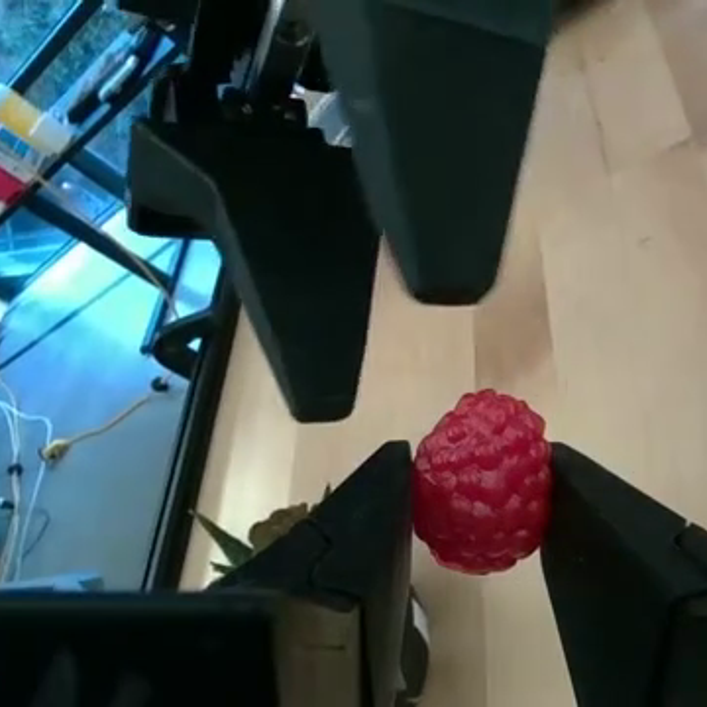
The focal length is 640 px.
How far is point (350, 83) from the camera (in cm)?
8.2
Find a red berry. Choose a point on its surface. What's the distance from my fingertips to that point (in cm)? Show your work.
Where the fingertips would meet: pixel (479, 471), depth ≈ 11.0 cm
Red berry: pixel (482, 458), depth ≈ 9.7 cm
Ahead = object depth - fingertip depth = 9.7 - 11.0 = -1.3 cm
Right of the fingertips ≈ -0.1 cm
Down from the fingertips ≈ -0.4 cm
Straight-line distance = √(ahead² + right² + down²) = √((-1.3)² + (-0.1)² + (-0.4)²) = 1.4 cm
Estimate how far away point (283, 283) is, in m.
0.130
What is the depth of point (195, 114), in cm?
14.6
